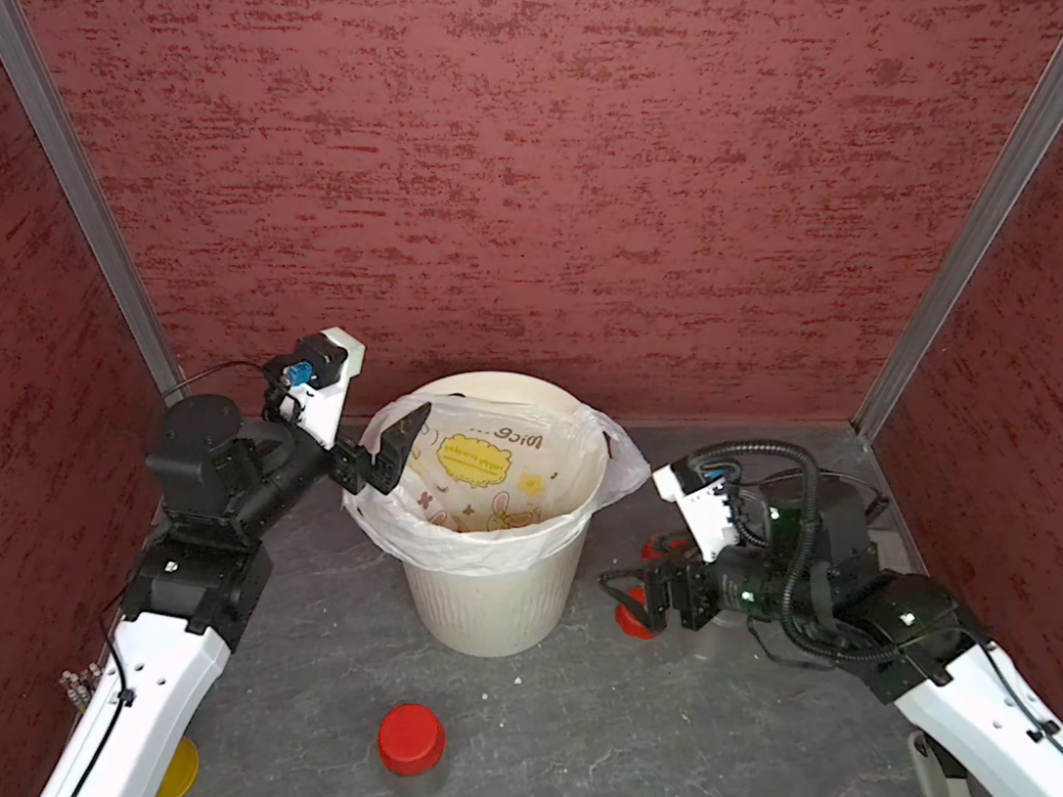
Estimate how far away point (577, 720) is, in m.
0.907
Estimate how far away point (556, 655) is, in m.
0.962
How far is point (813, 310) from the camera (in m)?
1.094
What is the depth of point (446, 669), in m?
0.950
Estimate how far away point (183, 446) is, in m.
0.475
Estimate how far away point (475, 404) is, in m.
0.889
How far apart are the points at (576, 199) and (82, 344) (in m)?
0.692
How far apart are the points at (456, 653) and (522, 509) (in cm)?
21.6
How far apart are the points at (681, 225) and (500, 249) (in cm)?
25.2
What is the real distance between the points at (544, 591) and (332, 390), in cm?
40.4
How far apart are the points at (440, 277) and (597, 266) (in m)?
0.228
